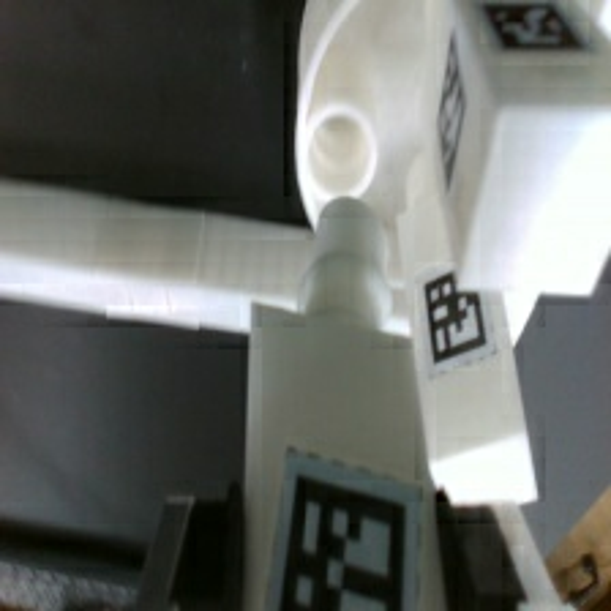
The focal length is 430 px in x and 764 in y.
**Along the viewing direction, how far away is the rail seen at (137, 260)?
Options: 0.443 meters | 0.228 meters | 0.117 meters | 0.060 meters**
0.228 meters

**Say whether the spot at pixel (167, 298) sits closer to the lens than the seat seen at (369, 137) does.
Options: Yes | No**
No

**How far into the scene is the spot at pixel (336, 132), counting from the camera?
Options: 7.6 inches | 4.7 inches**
7.6 inches

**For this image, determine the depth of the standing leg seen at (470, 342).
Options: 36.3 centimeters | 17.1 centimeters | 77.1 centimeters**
17.1 centimeters

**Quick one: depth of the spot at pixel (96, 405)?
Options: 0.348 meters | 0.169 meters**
0.348 meters

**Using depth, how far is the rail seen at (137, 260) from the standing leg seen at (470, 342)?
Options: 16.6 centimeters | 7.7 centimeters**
16.6 centimeters

